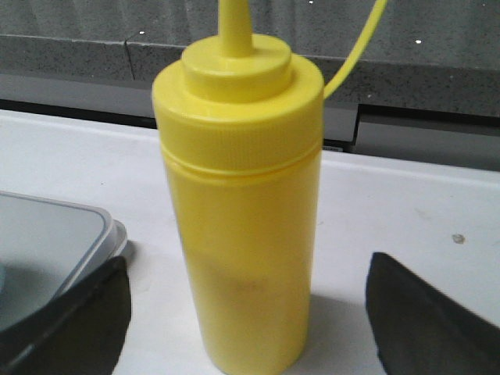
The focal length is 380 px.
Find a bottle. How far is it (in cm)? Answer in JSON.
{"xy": [238, 105], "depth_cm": 12.1}
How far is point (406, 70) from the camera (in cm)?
31.0
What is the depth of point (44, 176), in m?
0.37
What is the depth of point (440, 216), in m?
0.31
